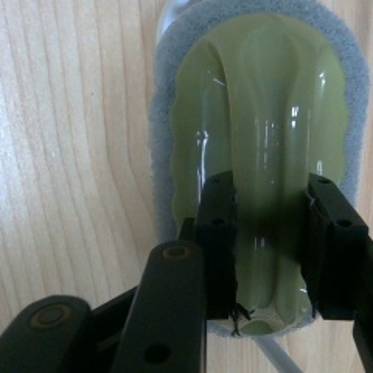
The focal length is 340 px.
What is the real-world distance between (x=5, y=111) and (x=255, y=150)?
10.6cm

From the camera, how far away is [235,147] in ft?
0.28

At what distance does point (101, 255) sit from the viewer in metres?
0.17

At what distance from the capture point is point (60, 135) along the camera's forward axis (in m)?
0.15

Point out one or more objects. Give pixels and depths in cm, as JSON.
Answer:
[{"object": "scrubber", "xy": [257, 101], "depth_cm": 8.0}]

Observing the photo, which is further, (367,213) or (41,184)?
(367,213)

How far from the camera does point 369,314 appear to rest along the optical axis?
6.6cm

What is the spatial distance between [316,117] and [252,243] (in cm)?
3.7

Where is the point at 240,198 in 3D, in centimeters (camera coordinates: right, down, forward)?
(1.4, 0.3, 8.8)

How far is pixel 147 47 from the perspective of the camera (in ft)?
0.49

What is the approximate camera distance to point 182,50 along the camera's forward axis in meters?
0.09

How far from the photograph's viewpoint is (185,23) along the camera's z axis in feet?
0.30

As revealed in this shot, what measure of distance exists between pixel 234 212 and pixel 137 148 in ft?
0.28

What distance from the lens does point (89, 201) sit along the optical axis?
0.16m

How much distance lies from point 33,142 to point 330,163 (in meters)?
0.12

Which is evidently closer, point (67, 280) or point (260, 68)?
point (260, 68)

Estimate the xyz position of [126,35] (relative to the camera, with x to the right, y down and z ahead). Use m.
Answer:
(-0.024, -0.063, 0.145)

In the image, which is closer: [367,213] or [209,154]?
[209,154]
